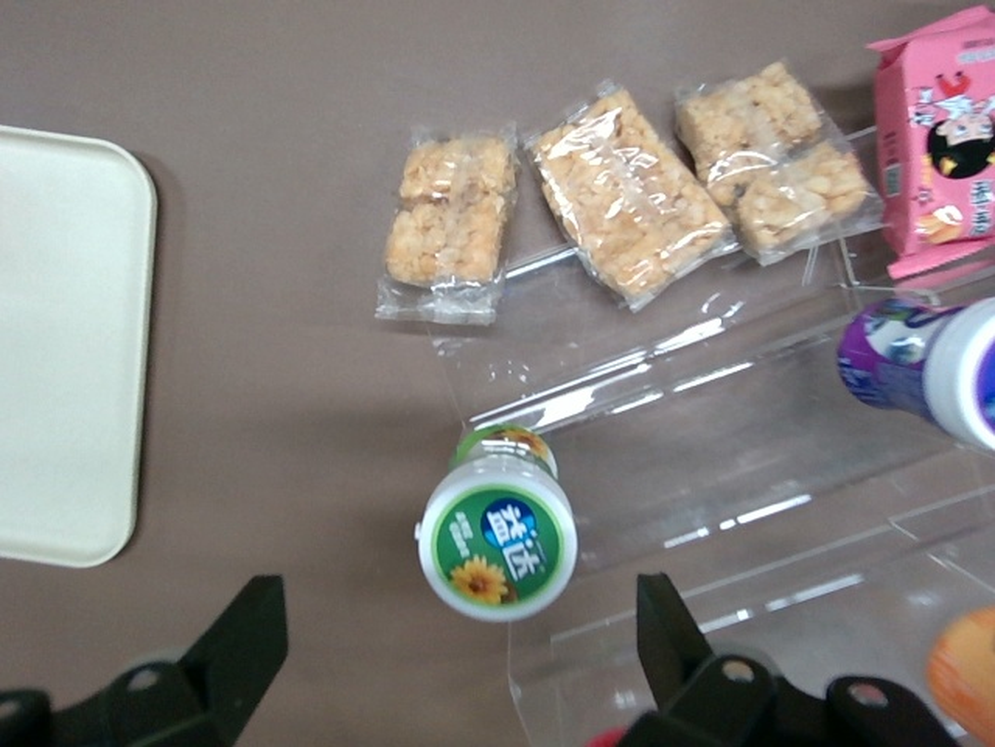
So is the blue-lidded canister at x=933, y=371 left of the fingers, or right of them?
right
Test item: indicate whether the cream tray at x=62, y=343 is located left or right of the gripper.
left
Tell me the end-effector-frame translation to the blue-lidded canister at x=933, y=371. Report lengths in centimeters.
15.9 cm to the right, 4.7 cm up and 5.9 cm forward
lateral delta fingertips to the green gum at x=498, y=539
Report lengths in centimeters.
0.7 cm to the right
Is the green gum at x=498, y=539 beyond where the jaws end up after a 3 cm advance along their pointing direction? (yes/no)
yes
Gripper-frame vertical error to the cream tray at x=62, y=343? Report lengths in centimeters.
4.4 cm up
